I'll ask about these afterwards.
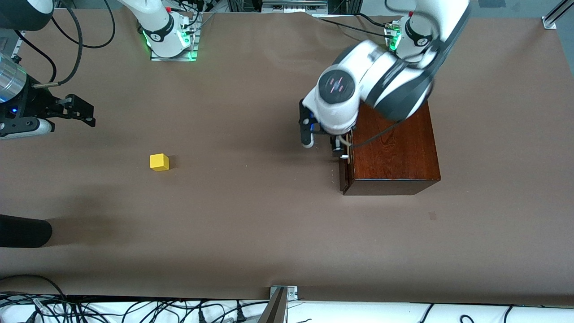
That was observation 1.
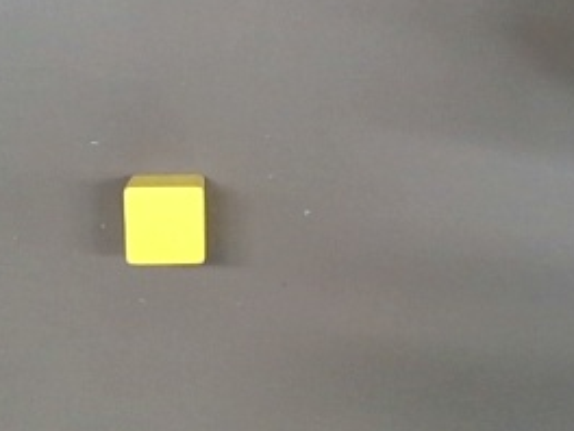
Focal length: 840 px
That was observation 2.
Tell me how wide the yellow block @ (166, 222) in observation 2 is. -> Something like 5.2 cm.
